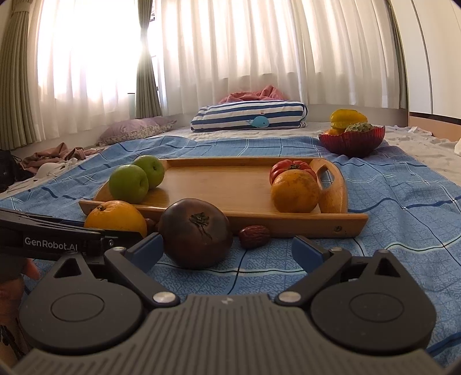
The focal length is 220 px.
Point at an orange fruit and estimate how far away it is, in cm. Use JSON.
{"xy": [295, 191], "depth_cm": 20.7}
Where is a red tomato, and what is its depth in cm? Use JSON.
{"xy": [284, 163], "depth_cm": 28.9}
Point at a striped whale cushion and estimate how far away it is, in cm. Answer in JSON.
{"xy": [255, 113], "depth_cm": 118.8}
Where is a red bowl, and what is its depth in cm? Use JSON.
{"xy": [351, 143], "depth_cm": 50.2}
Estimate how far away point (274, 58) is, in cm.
154.5
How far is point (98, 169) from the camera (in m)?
0.540
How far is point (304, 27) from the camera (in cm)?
132.9
